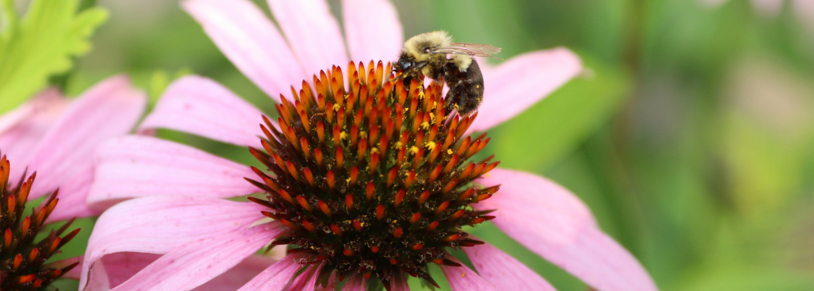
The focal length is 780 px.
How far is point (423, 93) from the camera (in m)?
0.12
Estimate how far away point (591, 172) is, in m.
0.17
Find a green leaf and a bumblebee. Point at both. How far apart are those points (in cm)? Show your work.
Green leaf: at (560, 119), depth ≈ 15.2 cm
Bumblebee: at (446, 66), depth ≈ 11.4 cm
Offset across the image ≈ 2.5 cm
Depth offset = 15.2 − 11.4 = 3.8 cm
Straight-line distance = √(offset across the image² + depth offset²) = √(2.5² + 3.8²) = 4.5 cm
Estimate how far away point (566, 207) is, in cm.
11.7
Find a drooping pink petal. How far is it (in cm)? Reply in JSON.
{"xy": [163, 171], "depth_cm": 10.6}
